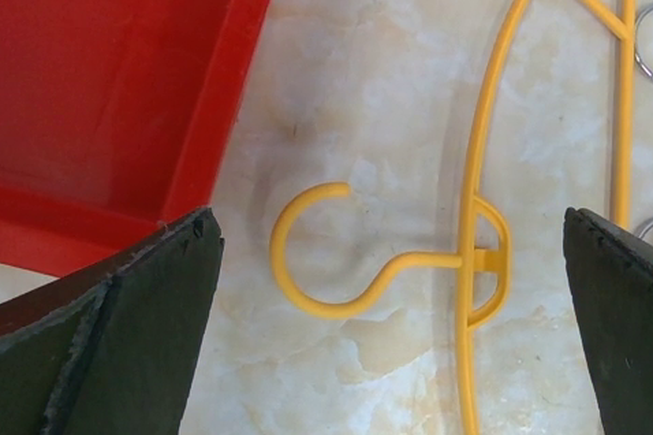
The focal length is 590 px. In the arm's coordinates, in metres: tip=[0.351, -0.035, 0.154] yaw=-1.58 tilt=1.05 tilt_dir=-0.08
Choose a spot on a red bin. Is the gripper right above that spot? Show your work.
Red bin: pixel (8, 25)
Where the gripper would land: (352, 238)
Gap right in the picture: about -0.161 m
Gap up in the picture: about 0.095 m
Picture right, in the arm's axes = (cos(yaw), sin(yaw)) = (cos(-1.58), sin(-1.58)) = (-0.009, -1.000)
Picture up, in the arm's axes = (-sin(yaw), cos(yaw)) = (1.000, -0.009)
Move = gap right * picture right + gap up * picture up = -0.161 * (-0.009, -1.000) + 0.095 * (1.000, -0.009) = (0.096, 0.160) m
New position = tip + move = (0.351, -0.035) + (0.096, 0.160) = (0.447, 0.125) m
Distance to move = sqrt(0.096^2 + 0.160^2) = 0.187 m
Lined up (within 0.02 m)? 0.187 >= 0.02, so no
